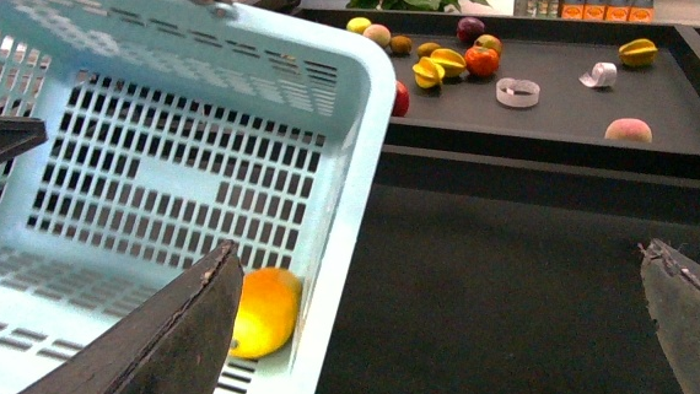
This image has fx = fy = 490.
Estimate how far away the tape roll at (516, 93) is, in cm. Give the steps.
Physical size ≈ 10.0 cm
Opposite edges: (495, 91), (538, 97)
Size in the image = √((538 - 495)² + (97 - 91)²) = 43 px
Depth = focal length · physical size / size in the image = 490 · 10.0 / 43 = 114.0 cm
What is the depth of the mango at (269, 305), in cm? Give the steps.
Physical size ≈ 7.7 cm
Opposite edges: (258, 358), (277, 268)
Size in the image = √((277 - 258)² + (358 - 268)²) = 92 px
Depth = focal length · physical size / size in the image = 490 · 7.7 / 92 = 41.0 cm
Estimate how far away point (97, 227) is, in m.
0.489
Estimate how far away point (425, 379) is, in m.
0.538
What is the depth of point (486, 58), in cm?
129.1
